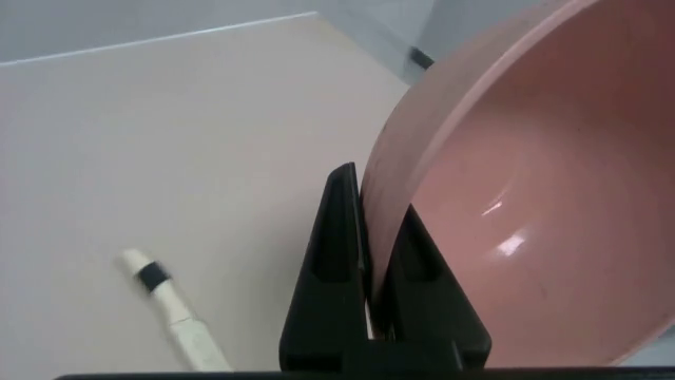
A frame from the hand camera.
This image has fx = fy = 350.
Operator: How much extra distance from the camera does the spot at pixel x=245, y=128 have compared with the spot at pixel x=562, y=320? Use inches.
Robot: Just about 12.5 in.
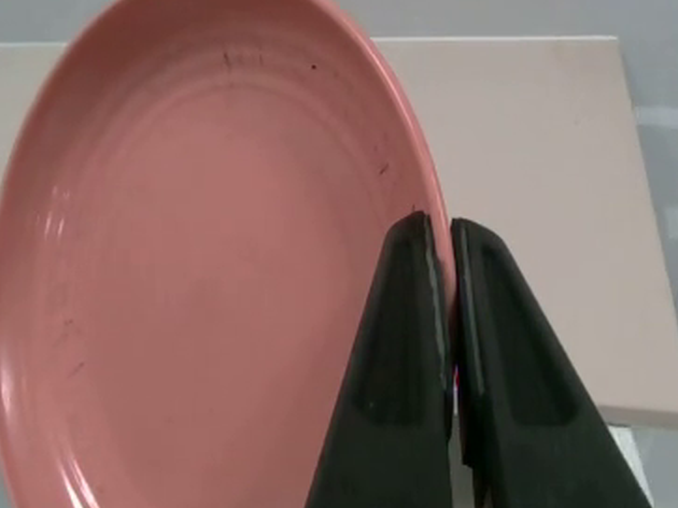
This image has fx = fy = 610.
Operator: How much extra distance from the camera does the spot at pixel x=137, y=174 have compared with the spot at pixel x=266, y=365? Use inches.
Robot: Just about 1.4 in.
